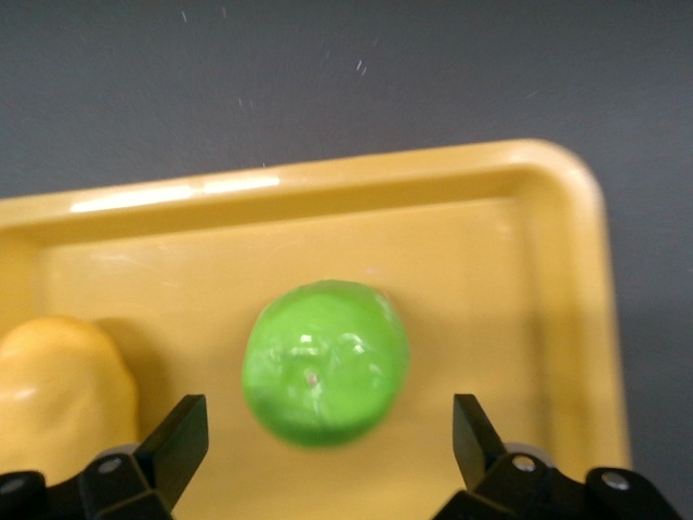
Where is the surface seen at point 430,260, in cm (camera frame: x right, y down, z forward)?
(4.6, -0.1, 23.8)

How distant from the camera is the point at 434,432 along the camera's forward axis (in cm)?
23.8

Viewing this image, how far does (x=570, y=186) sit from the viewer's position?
0.684 ft

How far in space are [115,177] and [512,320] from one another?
243 mm

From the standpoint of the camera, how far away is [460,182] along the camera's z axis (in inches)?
8.62

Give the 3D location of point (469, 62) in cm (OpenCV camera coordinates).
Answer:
(6.9, -11.4, 23.8)

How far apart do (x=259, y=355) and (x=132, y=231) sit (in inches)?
4.57

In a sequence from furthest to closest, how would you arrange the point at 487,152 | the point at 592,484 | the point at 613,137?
1. the point at 613,137
2. the point at 487,152
3. the point at 592,484

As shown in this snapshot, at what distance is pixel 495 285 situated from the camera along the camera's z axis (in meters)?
0.236

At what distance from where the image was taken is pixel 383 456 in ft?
0.784

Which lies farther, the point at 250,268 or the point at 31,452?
the point at 250,268

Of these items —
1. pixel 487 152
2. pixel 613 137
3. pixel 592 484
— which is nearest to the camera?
pixel 592 484

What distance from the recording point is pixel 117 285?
24.2 centimetres

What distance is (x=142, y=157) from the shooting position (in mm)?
243

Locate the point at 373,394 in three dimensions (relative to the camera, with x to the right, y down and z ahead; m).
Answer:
(0.010, 0.055, 0.173)

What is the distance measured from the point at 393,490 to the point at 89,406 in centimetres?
16.5

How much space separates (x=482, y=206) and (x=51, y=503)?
0.220 meters

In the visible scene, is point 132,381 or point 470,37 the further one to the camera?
point 470,37

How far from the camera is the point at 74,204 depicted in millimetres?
213

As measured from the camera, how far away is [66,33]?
24.4 cm

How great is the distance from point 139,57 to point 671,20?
306 mm

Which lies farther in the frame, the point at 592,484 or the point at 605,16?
the point at 605,16

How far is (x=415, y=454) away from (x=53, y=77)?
304 mm
